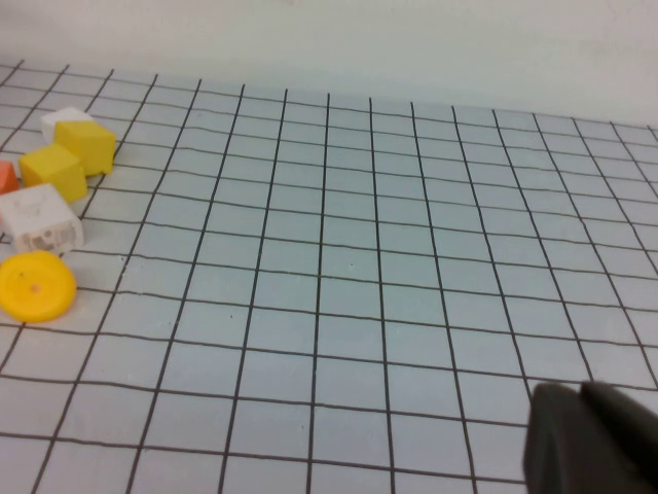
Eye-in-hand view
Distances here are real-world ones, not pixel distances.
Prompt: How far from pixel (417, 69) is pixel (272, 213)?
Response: That's roughly 29.5 cm.

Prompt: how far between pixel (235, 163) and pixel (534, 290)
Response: Around 29.5 cm.

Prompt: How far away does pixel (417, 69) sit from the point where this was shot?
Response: Looks like 72.4 cm.

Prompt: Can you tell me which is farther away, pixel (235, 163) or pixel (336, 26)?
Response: Pixel (336, 26) is farther.

